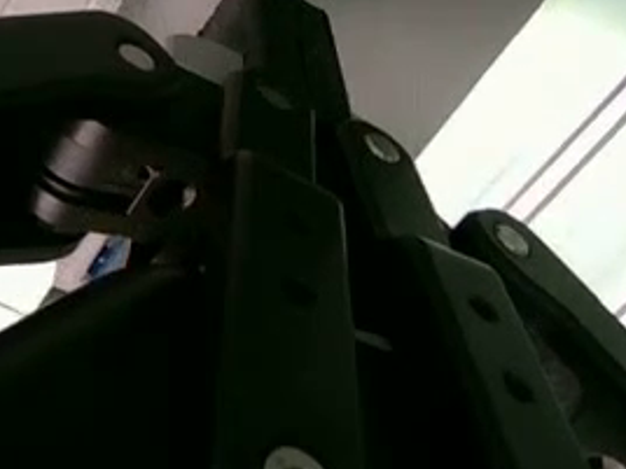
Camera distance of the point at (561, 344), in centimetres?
12.0 centimetres
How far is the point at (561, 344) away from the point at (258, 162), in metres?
0.045 metres
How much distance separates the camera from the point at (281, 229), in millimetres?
95 millimetres
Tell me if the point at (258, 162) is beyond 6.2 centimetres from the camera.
Yes
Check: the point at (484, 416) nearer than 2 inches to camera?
No
